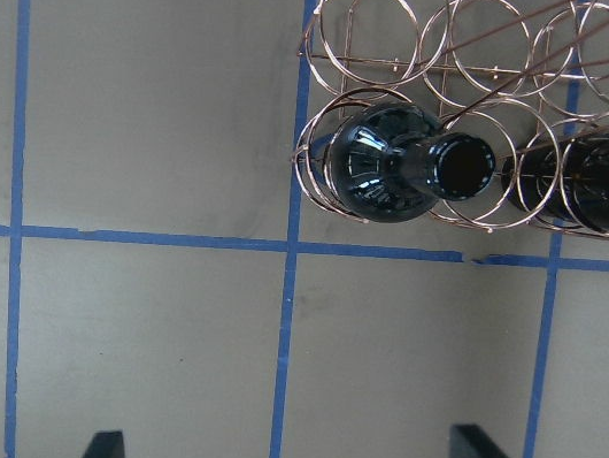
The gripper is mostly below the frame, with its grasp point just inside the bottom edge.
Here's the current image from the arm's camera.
Going 2.1in along the direction the fingers point: short of the bottle at pixel (x=393, y=160) still? (yes/no) Yes
The bottle at pixel (x=393, y=160): left or right of the hand? Right
Relative to the claw's center line in the wrist camera, how far up or down is the bottle at pixel (x=393, y=160)? 3.6in up
